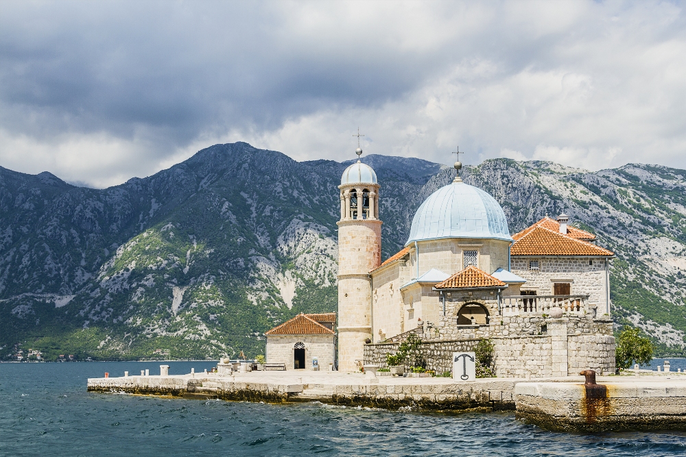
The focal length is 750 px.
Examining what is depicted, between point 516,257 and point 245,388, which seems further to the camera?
point 516,257

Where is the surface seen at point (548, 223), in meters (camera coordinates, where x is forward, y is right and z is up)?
(53.19, 14.61, 0.39)

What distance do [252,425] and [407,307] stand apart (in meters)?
18.6

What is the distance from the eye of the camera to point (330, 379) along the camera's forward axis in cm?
3953

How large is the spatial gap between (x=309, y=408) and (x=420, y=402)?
5009 millimetres

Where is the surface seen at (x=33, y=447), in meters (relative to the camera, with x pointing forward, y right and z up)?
(25.97, -10.75, -7.60)

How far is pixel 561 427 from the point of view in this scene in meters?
22.9

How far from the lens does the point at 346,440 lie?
2442 centimetres

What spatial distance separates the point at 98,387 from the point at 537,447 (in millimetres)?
33629

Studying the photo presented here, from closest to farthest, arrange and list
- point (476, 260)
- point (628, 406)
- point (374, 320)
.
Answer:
point (628, 406) → point (476, 260) → point (374, 320)

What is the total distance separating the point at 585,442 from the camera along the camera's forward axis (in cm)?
2175

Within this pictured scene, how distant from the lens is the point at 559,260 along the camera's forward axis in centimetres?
4456

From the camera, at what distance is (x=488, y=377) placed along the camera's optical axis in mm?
32688

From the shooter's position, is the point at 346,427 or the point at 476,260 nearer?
the point at 346,427

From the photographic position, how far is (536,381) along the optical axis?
26.2m

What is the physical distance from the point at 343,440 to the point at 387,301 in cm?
2539

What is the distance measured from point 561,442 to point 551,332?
9.48 meters

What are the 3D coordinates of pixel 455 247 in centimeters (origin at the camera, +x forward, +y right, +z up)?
(4209, 631, -108)

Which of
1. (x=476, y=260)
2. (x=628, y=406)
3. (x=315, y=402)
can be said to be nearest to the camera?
(x=628, y=406)

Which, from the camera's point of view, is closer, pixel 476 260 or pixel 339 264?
pixel 476 260

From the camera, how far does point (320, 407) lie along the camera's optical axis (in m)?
31.9

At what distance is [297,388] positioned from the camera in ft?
111

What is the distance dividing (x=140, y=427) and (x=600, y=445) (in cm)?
1728
